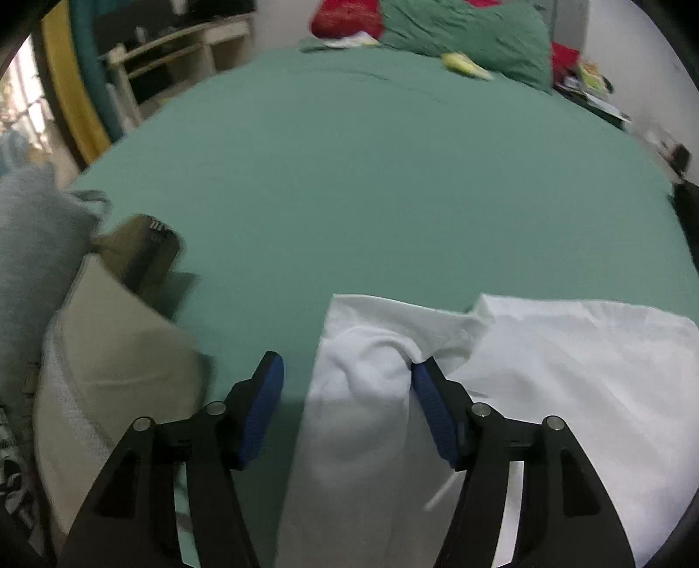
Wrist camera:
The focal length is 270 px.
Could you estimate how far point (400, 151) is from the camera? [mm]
209 millimetres
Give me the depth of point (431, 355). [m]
0.110 metres
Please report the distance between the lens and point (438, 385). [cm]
8.8 centimetres
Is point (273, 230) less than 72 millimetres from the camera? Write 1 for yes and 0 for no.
0
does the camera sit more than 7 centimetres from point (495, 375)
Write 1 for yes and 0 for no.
1
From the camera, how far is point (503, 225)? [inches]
6.3 inches
